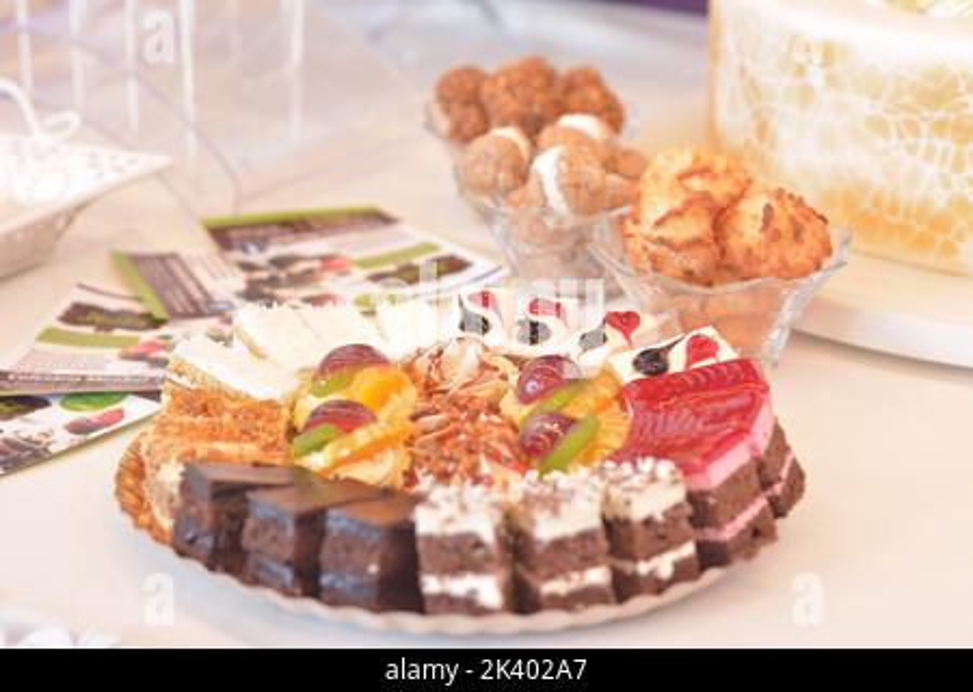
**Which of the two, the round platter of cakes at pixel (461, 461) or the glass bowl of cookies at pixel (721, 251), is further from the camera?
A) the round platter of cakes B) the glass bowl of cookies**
B) the glass bowl of cookies

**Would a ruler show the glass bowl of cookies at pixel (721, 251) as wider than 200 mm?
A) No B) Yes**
A) No

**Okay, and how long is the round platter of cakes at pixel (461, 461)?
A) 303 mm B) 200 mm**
A) 303 mm

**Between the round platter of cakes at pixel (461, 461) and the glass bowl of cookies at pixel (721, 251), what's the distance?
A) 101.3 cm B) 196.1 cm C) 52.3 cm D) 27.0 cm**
D) 27.0 cm

